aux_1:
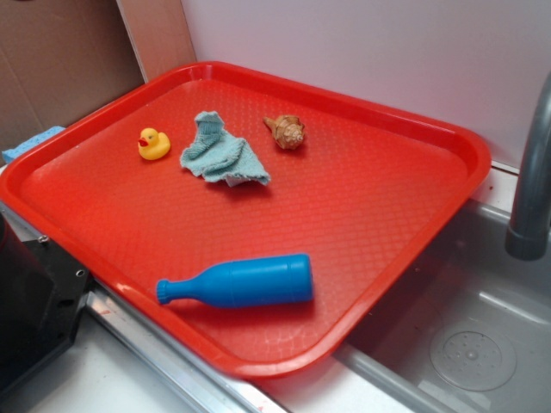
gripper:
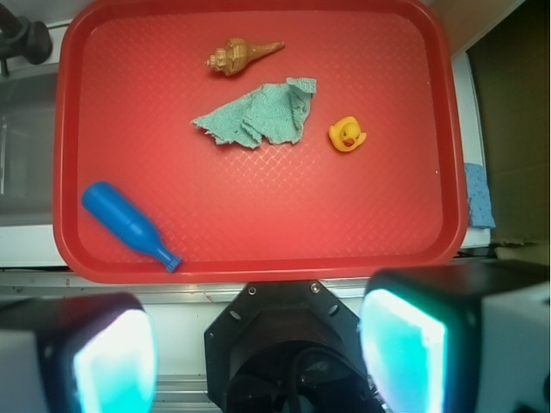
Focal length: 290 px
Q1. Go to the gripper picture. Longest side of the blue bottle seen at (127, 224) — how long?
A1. 4 inches

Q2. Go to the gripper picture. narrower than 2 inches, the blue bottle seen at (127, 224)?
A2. Yes

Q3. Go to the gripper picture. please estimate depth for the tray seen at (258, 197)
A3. 11 inches

